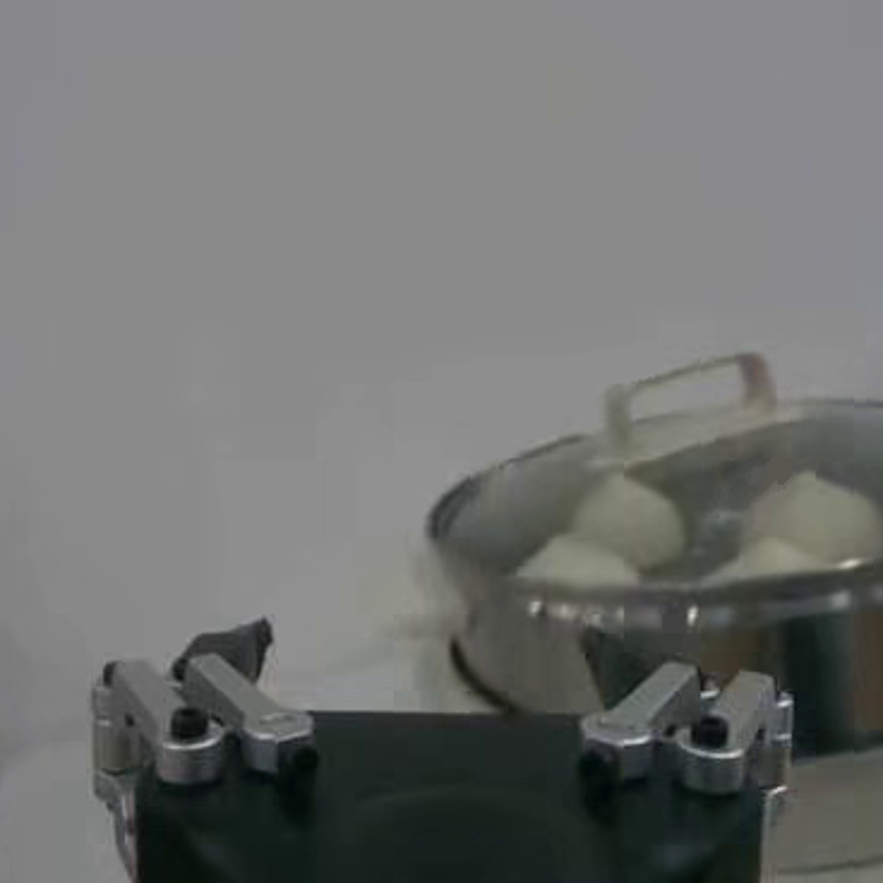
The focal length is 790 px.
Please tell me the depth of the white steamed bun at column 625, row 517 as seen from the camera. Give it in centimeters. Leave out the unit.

49.8

